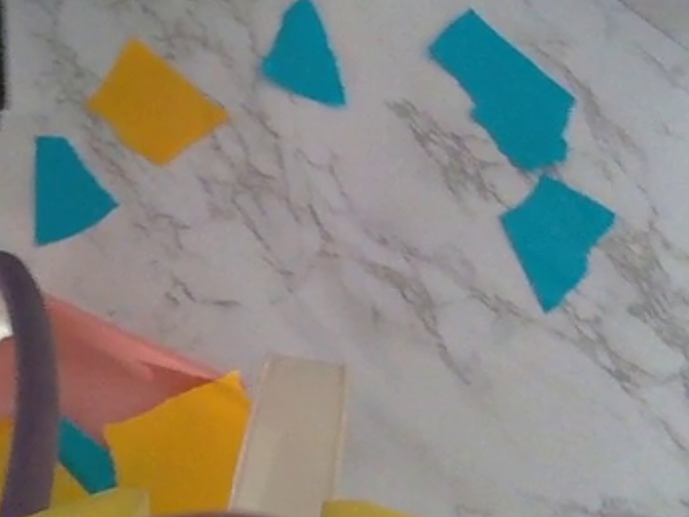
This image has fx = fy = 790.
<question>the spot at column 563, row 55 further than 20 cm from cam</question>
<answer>Yep</answer>
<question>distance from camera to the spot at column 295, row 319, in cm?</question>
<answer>32.7 cm</answer>
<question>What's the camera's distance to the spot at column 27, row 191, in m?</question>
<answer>0.316 m</answer>
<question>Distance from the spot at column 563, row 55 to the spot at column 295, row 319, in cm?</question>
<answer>22.6 cm</answer>
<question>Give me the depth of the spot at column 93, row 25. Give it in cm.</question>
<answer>36.3 cm</answer>
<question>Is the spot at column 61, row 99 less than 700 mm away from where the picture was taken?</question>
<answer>Yep</answer>
